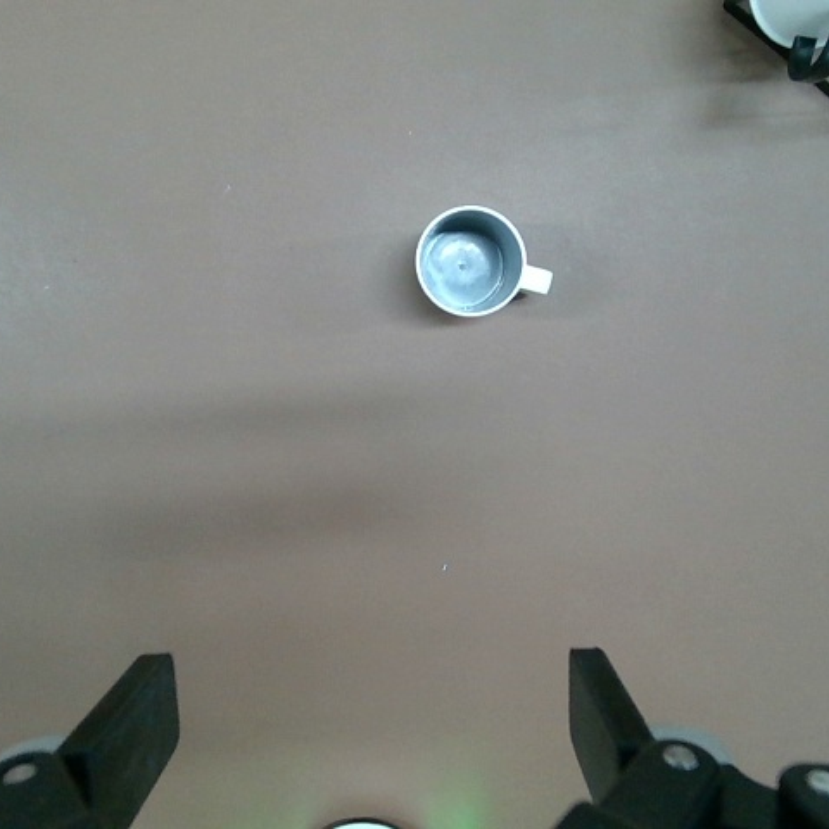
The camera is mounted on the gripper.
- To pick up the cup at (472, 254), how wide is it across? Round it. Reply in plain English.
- Just about 0.09 m.
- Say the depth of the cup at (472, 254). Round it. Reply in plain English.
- Close to 0.58 m.
